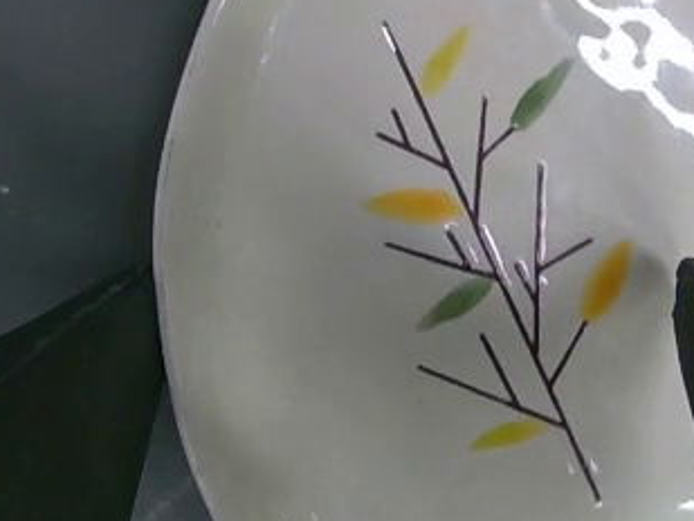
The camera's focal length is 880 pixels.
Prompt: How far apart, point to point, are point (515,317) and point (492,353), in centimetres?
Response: 0.7 centimetres

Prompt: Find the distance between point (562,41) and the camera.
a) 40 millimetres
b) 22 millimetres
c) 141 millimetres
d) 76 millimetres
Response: c

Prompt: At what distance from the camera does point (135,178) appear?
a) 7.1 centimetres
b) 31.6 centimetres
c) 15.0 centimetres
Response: c

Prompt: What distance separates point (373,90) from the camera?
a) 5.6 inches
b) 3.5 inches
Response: a

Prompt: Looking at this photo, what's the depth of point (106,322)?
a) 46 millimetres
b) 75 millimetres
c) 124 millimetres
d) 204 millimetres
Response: c

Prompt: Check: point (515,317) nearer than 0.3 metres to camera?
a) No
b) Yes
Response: b

